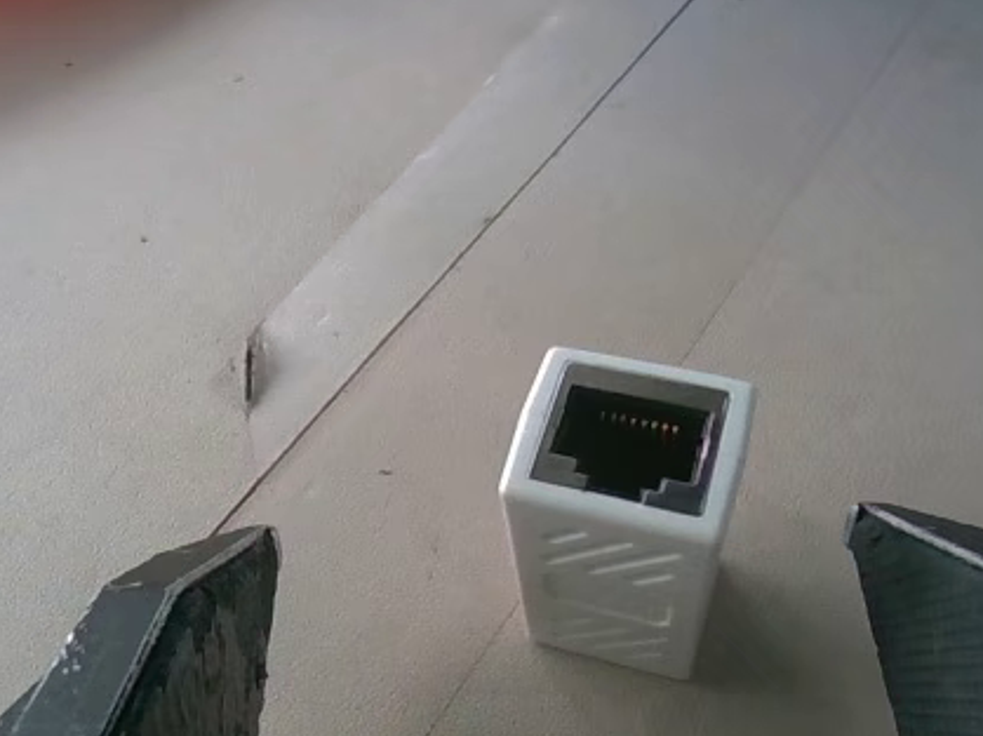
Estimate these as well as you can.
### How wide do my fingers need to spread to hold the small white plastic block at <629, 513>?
It's about 2.3 cm across.

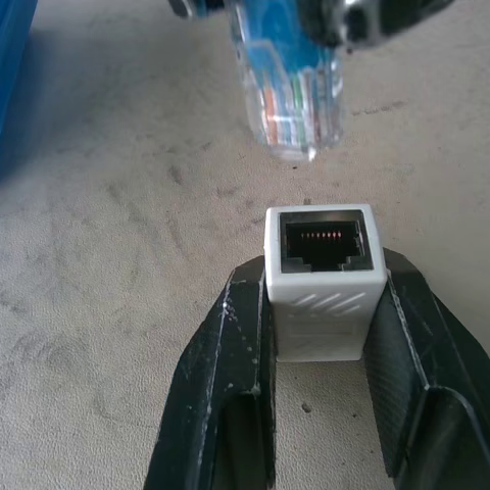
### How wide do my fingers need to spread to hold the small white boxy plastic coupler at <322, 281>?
It's about 2.1 cm across.

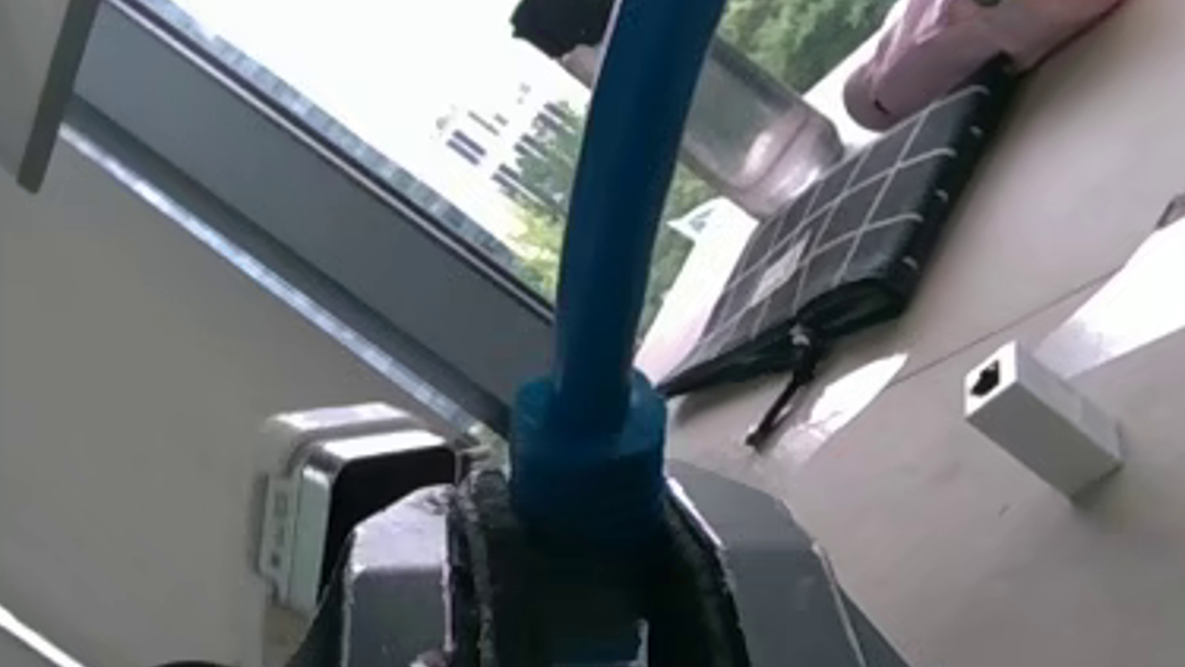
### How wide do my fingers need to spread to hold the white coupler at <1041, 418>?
It's about 2.2 cm across.

